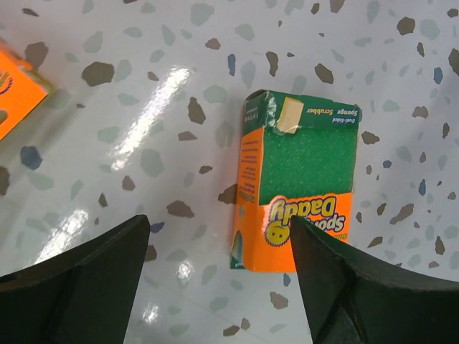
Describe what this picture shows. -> A green and orange box lies on a pale speckled surface between two dark gripper fingers, with part of another orange item at the left edge.
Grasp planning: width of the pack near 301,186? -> 8.1 cm
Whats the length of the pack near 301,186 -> 11.5 cm
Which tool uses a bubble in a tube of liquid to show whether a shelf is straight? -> A spirit level
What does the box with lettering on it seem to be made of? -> It seems to be made of thin cardboard.
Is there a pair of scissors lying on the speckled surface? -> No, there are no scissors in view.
